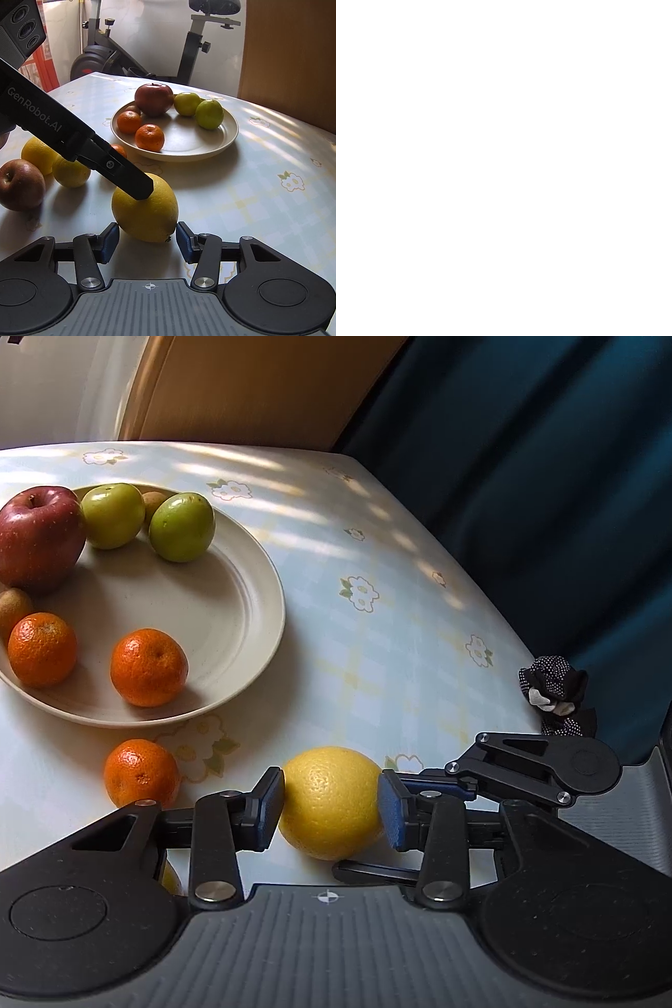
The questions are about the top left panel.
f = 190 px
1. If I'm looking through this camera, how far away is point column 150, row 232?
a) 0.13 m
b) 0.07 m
a)
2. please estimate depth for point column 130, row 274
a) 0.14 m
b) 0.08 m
a)
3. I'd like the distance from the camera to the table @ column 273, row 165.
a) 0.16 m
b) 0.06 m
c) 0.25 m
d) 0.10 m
c)
